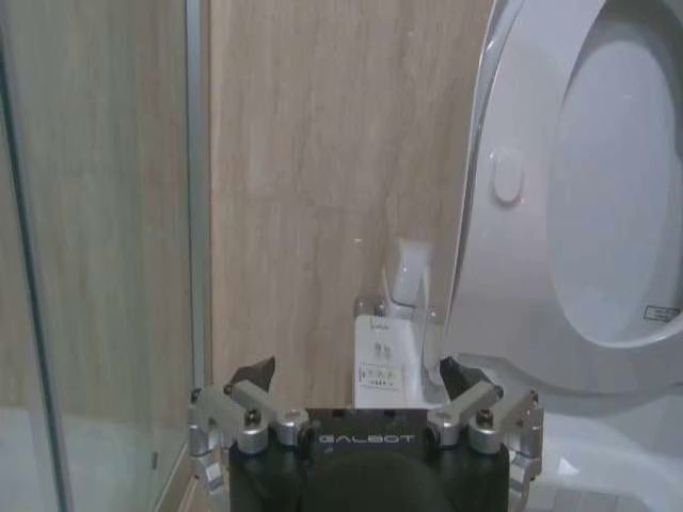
From the viewpoint of this photo, the lid at (483, 214) is 13.4 inches away.
The distance separating the lid at (483, 214) and the surface at (636, 58) is roughly 10.5 inches.
Measured from the camera, the surface at (560, 251) sits behind the surface at (521, 235) by 3.2 inches.
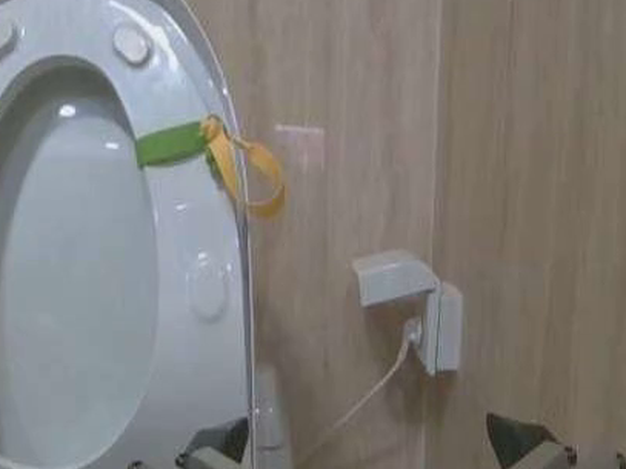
From the viewpoint of this photo, the surface at (399, 223) is 32.7 inches away.
The distance separating the surface at (399, 223) and the lid at (56, 320) is roughly 20.2 inches.
Measured from the camera, the surface at (220, 86) sits behind the surface at (600, 352) by 4.3 inches.
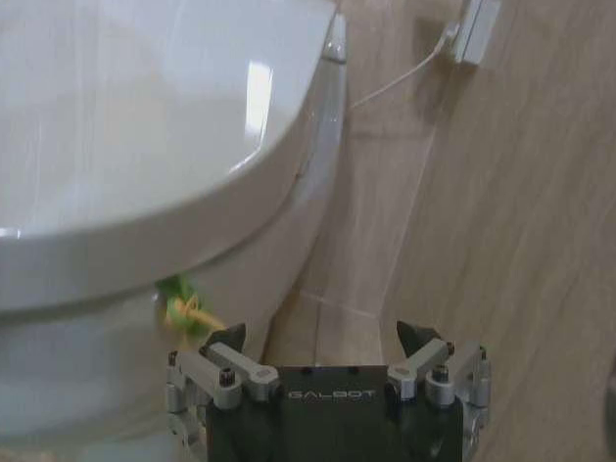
From the viewpoint of this photo, the surface at (560, 77) is 15.5 inches away.
The distance separating the surface at (167, 203) and the surface at (32, 417) is roughly 5.7 inches.
Measured from the camera, the surface at (571, 93) sits behind the surface at (32, 417) by 6.1 inches.
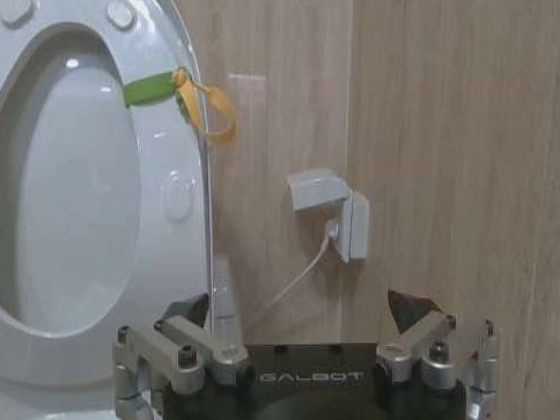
From the viewpoint of this photo, the lid at (50, 194) is 20.1 inches away.
The distance separating the lid at (50, 194) and the surface at (192, 34) is roughly 15.6 inches.
